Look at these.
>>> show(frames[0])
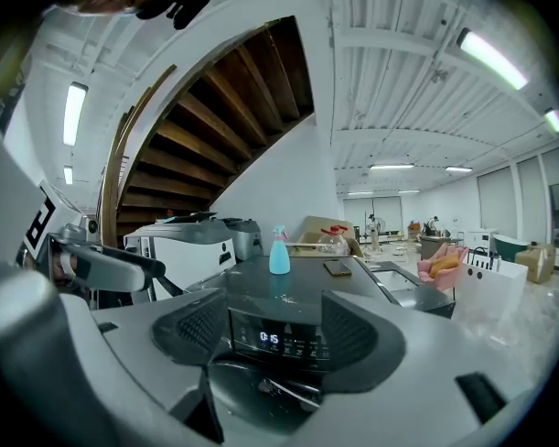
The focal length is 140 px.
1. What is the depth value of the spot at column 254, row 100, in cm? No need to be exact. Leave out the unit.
107
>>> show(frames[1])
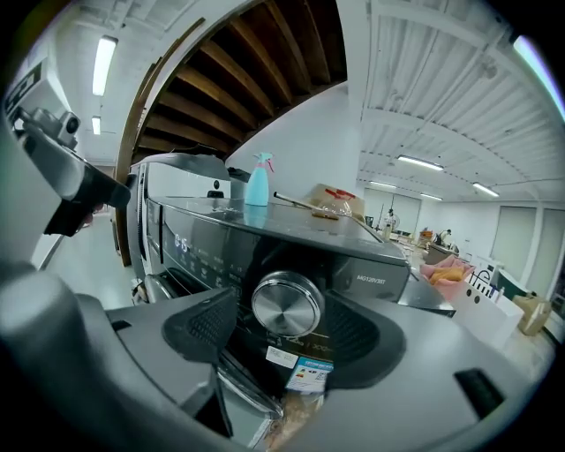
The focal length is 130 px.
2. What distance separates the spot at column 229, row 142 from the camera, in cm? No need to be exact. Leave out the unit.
169
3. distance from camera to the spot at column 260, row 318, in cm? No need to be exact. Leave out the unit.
10
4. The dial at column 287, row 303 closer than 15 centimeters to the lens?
yes
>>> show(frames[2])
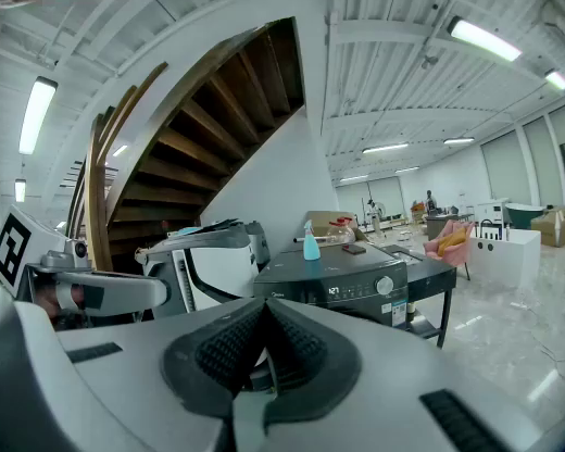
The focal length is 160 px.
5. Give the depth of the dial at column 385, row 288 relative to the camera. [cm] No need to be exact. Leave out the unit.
52
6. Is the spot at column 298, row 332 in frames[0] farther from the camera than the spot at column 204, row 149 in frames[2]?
no
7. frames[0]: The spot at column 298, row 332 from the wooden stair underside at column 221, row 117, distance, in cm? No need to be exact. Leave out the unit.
166
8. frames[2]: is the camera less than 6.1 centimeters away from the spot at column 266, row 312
no
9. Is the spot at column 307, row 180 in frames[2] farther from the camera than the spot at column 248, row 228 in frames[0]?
yes
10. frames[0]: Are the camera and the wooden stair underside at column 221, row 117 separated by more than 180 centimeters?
no
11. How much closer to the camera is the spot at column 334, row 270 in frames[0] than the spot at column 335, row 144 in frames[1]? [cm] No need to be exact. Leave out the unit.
93
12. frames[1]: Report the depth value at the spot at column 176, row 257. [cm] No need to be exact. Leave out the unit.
19
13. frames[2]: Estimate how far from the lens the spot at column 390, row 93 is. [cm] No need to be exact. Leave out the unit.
184
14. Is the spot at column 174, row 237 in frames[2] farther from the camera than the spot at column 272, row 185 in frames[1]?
no
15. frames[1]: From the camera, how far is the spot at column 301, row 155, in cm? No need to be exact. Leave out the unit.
154
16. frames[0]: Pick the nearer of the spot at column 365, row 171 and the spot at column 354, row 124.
spot at column 354, row 124
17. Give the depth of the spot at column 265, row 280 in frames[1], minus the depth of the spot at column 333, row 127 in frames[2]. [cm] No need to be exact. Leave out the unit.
-243
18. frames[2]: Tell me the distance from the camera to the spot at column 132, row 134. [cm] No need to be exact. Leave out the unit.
85
